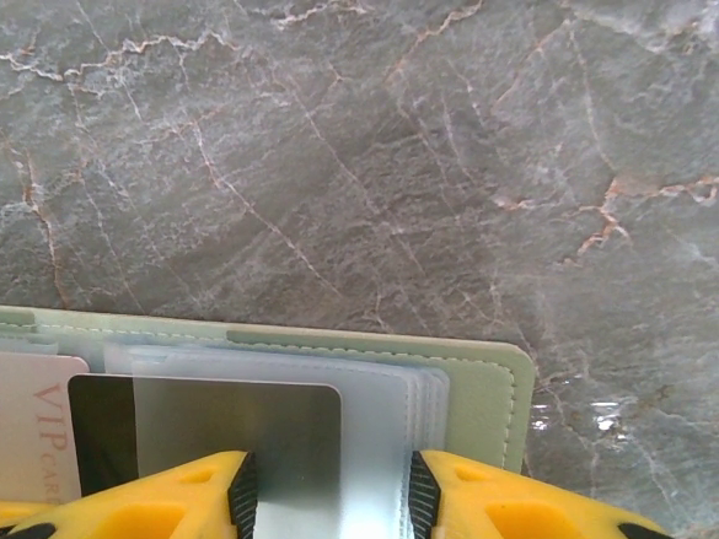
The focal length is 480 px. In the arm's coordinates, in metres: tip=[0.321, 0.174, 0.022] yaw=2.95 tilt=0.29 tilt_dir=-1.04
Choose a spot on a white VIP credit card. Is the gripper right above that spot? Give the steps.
White VIP credit card: at (7, 430)
Spot straight below the gripper: (336, 461)
Error right in the picture ≈ -0.074 m
Error up in the picture ≈ 0.001 m
Picture right, in the arm's axes = (cos(yaw), sin(yaw)) = (cos(2.95), sin(2.95)) = (-0.982, 0.190)
Picture up, in the arm's axes = (-sin(yaw), cos(yaw)) = (-0.190, -0.982)
Move = error right × picture right + error up × picture up = -0.074 × (-0.982, 0.190) + 0.001 × (-0.190, -0.982) = (0.072, -0.015) m
Goal = tip + move = (0.321, 0.174) + (0.072, -0.015) = (0.393, 0.159) m
Length of the move = √(0.072² + (-0.015)²) = 0.074 m
Lined up (within 0.02 m)? 0.074 ≥ 0.02, so no
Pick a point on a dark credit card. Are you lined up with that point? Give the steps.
Dark credit card: at (242, 430)
Spot straight below the gripper: (336, 461)
Error right in the picture ≈ -0.019 m
Error up in the picture ≈ 0.005 m
Picture right, in the arm's axes = (cos(yaw), sin(yaw)) = (cos(2.95), sin(2.95)) = (-0.982, 0.190)
Picture up, in the arm's axes = (-sin(yaw), cos(yaw)) = (-0.190, -0.982)
Move = error right × picture right + error up × picture up = -0.019 × (-0.982, 0.190) + 0.005 × (-0.190, -0.982) = (0.018, -0.009) m
Goal = tip + move = (0.321, 0.174) + (0.018, -0.009) = (0.339, 0.165) m
Length of the move = √(0.018² + (-0.009)²) = 0.02012 m
Lined up (within 0.02 m)? 0.02012 ≥ 0.02, so no
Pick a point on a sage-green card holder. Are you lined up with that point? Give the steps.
Sage-green card holder: at (481, 393)
Spot straight below the gripper: (336, 461)
Error right in the picture ≈ 0.027 m
Error up in the picture ≈ 0.014 m
Picture right, in the arm's axes = (cos(yaw), sin(yaw)) = (cos(2.95), sin(2.95)) = (-0.982, 0.190)
Picture up, in the arm's axes = (-sin(yaw), cos(yaw)) = (-0.190, -0.982)
Move = error right × picture right + error up × picture up = 0.027 × (-0.982, 0.190) + 0.014 × (-0.190, -0.982) = (-0.029, -0.009) m
Goal = tip + move = (0.321, 0.174) + (-0.029, -0.009) = (0.292, 0.165) m
Length of the move = √((-0.029)² + (-0.009)²) = 0.030 m
Lined up (within 0.02 m)? 0.030 ≥ 0.02, so no
